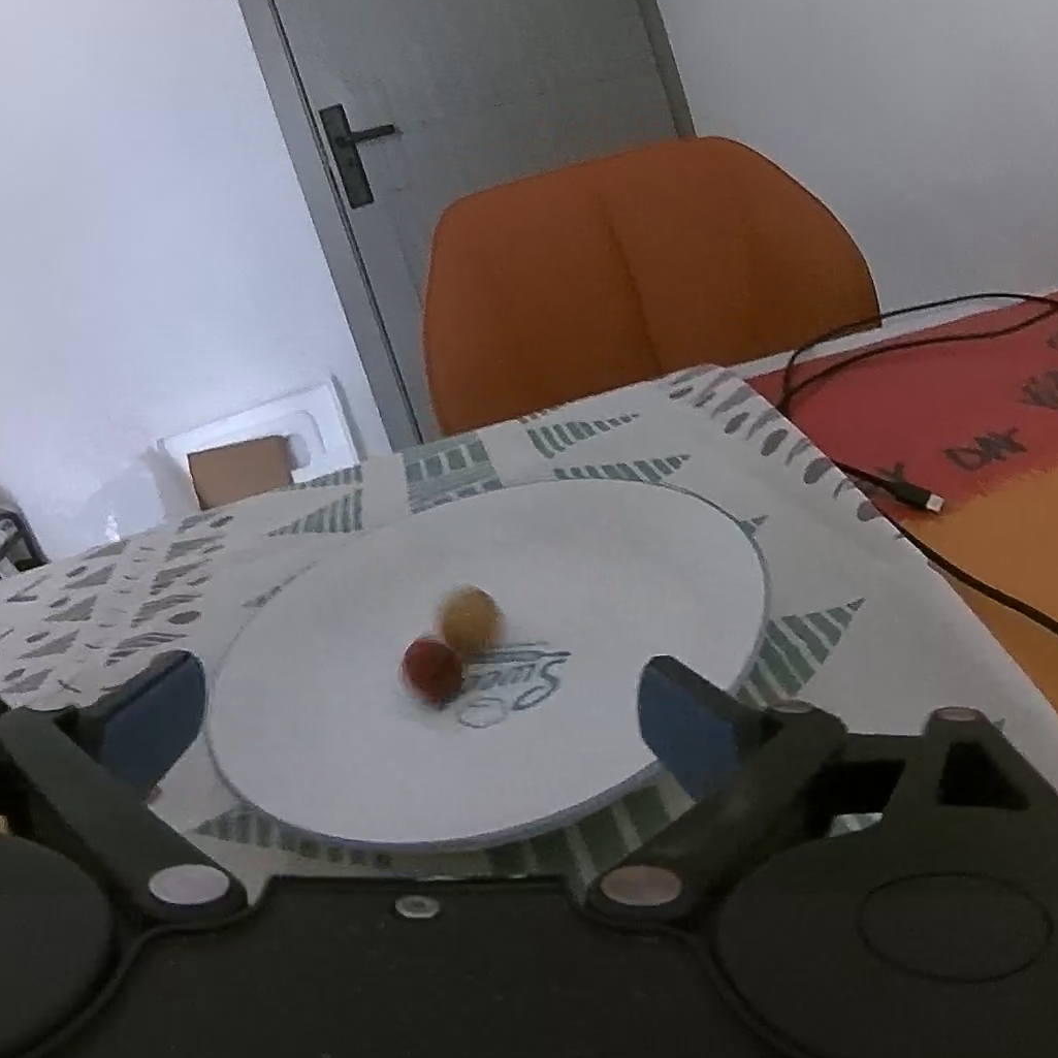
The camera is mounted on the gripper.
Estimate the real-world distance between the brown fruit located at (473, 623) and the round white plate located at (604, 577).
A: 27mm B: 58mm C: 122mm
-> B
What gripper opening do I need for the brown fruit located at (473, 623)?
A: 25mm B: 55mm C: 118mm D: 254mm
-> A
